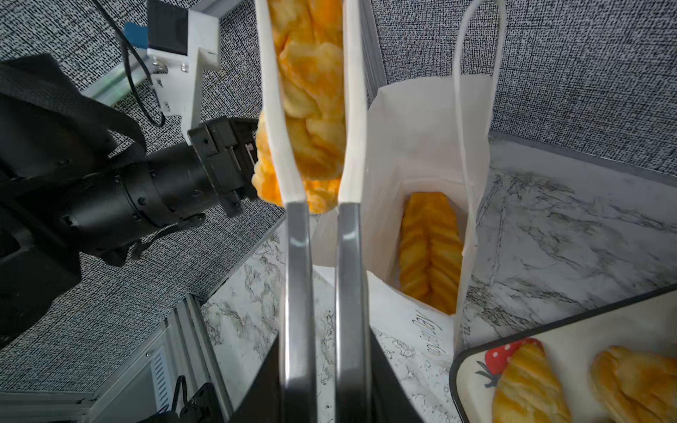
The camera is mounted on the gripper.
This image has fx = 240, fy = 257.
farther one between the point at [177, 265] and the tray at pixel [571, 340]:
the point at [177, 265]
viewer distance to the point at [558, 386]:
26.2 cm
the point at [502, 130] z-depth:
51.6 cm
the point at [142, 172] depth from viewpoint:
17.5 cm
further back: the point at [213, 225] or the point at [170, 102]:
the point at [213, 225]
distance camera to the point at [524, 247]:
37.2 cm
3D distance between the point at [213, 225] and the tray at pixel [571, 340]:
65.0 cm
3D distance between the point at [177, 265] and the point at [142, 172]:
46.3 cm
